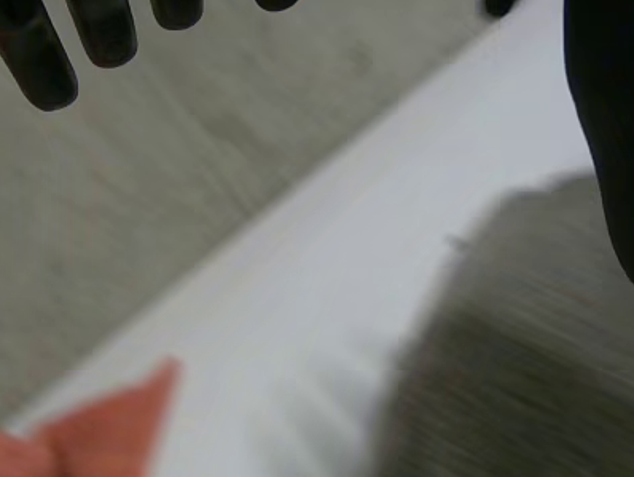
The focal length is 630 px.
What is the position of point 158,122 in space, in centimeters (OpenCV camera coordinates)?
(-17.1, -12.5, 67.0)

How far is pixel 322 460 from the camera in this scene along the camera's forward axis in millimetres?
287

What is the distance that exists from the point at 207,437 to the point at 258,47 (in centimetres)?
47.0

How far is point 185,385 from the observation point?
446 millimetres

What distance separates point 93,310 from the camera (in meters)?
0.671

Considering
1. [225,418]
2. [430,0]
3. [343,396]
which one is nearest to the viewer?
[343,396]

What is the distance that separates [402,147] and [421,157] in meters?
0.059

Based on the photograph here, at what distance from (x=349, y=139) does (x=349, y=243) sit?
0.987ft

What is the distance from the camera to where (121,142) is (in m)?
0.659

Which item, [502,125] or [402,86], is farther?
[402,86]

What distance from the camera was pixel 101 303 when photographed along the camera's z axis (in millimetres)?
674

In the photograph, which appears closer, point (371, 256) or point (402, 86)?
point (371, 256)

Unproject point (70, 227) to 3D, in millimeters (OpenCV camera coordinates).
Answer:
(-260, -12, 651)

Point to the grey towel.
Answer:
[583,452]

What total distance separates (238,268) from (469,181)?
0.832 feet

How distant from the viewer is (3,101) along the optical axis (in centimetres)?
61.3

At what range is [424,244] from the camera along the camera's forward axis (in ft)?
1.317

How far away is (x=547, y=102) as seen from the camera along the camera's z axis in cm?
47.4
